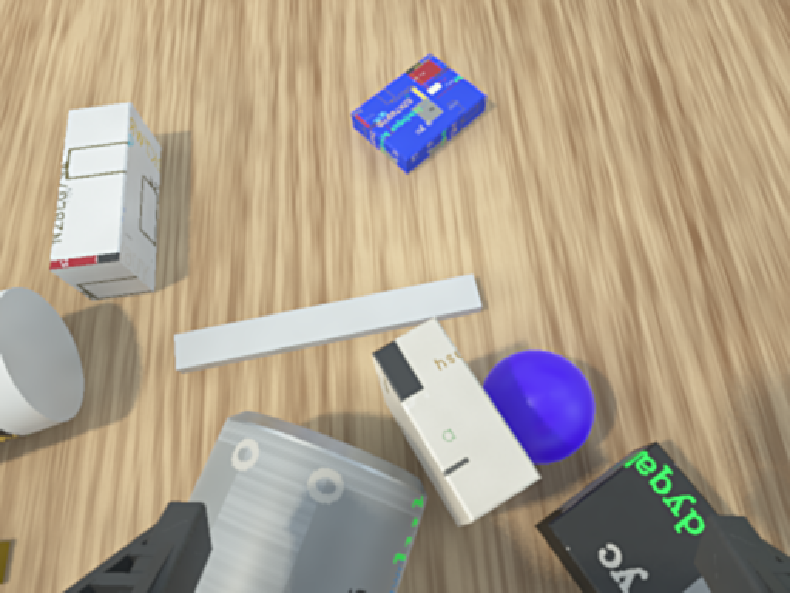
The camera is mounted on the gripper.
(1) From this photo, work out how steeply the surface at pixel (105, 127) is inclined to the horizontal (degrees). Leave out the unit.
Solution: 0
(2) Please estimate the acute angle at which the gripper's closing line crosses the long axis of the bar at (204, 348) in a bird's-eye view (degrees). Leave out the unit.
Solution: 13
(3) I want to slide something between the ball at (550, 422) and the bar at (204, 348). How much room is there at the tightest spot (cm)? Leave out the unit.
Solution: 3
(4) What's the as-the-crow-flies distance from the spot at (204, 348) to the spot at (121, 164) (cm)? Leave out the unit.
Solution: 9
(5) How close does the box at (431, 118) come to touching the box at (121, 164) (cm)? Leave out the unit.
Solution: 10
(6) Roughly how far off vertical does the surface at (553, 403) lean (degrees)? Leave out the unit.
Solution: 79
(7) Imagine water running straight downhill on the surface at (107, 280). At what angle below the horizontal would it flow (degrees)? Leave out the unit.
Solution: 90
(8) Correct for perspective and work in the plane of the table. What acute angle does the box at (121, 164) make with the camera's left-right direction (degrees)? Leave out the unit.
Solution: 83
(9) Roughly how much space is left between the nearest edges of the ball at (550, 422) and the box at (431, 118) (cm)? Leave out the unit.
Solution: 11
